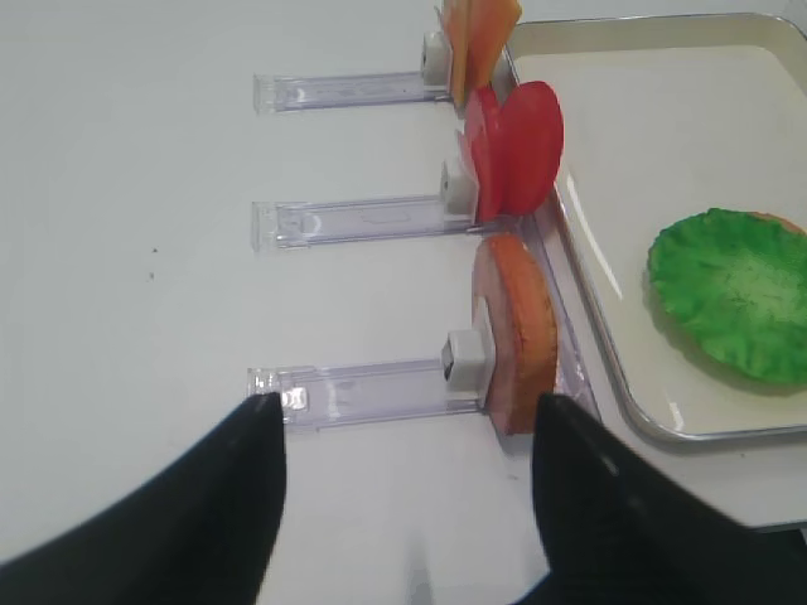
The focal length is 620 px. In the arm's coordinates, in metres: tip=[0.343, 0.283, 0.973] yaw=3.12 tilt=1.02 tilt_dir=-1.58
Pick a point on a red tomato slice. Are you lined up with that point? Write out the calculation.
Red tomato slice: pixel (531, 116)
Going straight down, the gripper lands at: (414, 602)
Error right in the picture ≈ 0.074 m
Error up in the picture ≈ 0.243 m
Picture right, in the arm's axes = (cos(yaw), sin(yaw)) = (cos(3.12), sin(3.12)) = (-1.000, 0.022)
Picture up, in the arm's axes = (-sin(yaw), cos(yaw)) = (-0.022, -1.000)
Move = error right × picture right + error up × picture up = 0.074 × (-1.000, 0.022) + 0.243 × (-0.022, -1.000) = (-0.079, -0.241) m
New position = tip + move = (0.343, 0.283) + (-0.079, -0.241) = (0.264, 0.042) m
Length of the move = √((-0.079)² + (-0.241)²) = 0.254 m
Lined up (within 0.02 m)? 0.254 ≥ 0.02, so no
